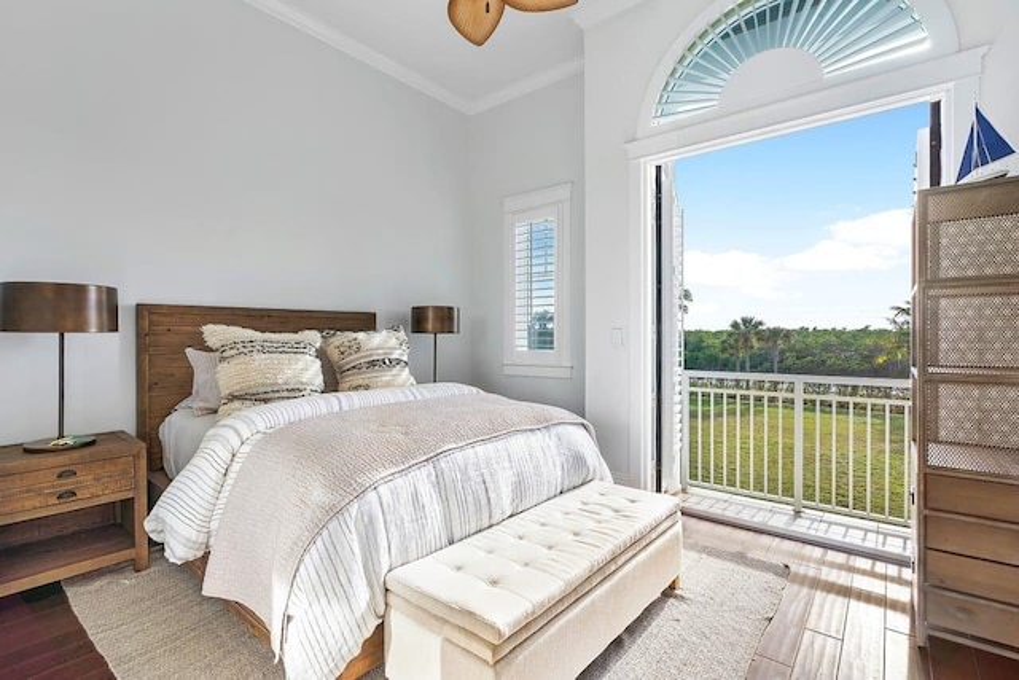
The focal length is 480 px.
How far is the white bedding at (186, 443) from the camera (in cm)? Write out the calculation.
Opposite edges: (213, 413), (169, 478)
Physical size ≈ 40.0 cm
Size in the image = √((213 - 169)² + (478 - 413)²) = 78 px
Depth = focal length · physical size / size in the image = 480 · 40.0 / 78 = 246.2 cm
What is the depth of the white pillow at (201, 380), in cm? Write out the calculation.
Opposite edges: (200, 349), (204, 414)
Physical size ≈ 35.4 cm
Size in the image = √((204 - 200)² + (414 - 349)²) = 65 px
Depth = focal length · physical size / size in the image = 480 · 35.4 / 65 = 261.4 cm
